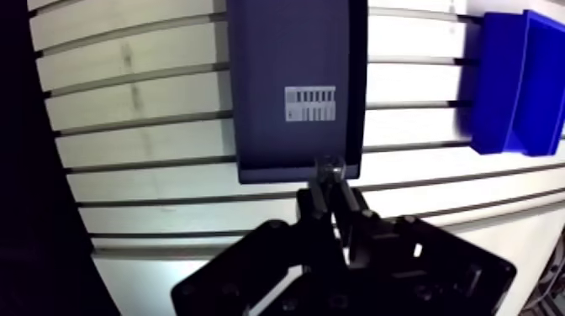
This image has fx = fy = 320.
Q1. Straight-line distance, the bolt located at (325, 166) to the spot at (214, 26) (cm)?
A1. The estimated distance from the spot at (214, 26) to the bolt located at (325, 166) is 19.6cm.

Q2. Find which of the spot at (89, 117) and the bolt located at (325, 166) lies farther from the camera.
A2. Comparing how far the spot at (89, 117) and the bolt located at (325, 166) are from the camera, the farther is the spot at (89, 117).

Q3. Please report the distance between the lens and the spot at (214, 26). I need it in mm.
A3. The camera sees the spot at (214, 26) at a depth of 289mm.

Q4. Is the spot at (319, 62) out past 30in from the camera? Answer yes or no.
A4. No

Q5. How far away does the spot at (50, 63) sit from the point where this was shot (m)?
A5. The z-distance from the camera to the spot at (50, 63) is 0.291m.

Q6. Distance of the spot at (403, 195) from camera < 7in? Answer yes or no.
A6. No

